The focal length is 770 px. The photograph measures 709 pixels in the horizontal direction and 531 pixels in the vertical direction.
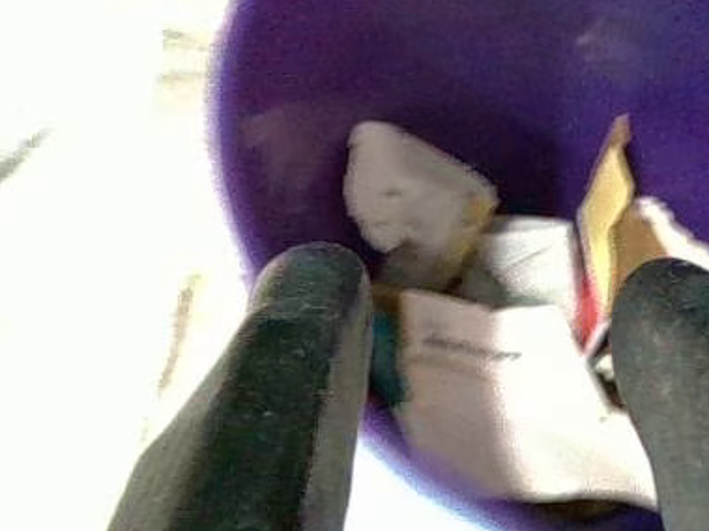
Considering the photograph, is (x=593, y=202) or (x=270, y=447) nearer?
(x=270, y=447)

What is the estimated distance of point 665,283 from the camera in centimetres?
9.3

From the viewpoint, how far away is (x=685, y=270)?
95mm

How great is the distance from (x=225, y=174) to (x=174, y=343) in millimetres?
596

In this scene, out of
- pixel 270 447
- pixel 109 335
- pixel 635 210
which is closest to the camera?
pixel 270 447

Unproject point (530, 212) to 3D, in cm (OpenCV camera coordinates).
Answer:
(11.1, -3.3, 46.9)

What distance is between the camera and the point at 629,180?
0.400 meters

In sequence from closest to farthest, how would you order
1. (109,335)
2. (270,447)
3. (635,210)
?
(270,447)
(635,210)
(109,335)

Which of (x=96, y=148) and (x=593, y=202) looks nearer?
(x=593, y=202)

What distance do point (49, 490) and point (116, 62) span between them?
0.496 m

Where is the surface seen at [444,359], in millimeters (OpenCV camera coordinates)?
(47, 49, 394)

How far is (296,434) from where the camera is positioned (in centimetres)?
6.3

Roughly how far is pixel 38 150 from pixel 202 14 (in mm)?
266

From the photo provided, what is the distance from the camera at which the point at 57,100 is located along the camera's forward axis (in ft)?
3.012

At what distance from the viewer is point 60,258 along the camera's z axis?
830 mm

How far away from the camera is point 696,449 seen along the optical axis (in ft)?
0.237

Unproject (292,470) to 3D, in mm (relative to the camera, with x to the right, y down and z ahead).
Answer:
(-5, 16, 61)

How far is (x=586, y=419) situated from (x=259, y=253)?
0.228 meters

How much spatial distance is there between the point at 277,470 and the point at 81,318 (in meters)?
0.789

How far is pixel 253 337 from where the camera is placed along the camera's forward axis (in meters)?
0.075

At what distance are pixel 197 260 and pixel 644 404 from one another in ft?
2.523

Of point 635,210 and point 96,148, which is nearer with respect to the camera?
point 635,210

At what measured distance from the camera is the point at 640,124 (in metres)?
0.403
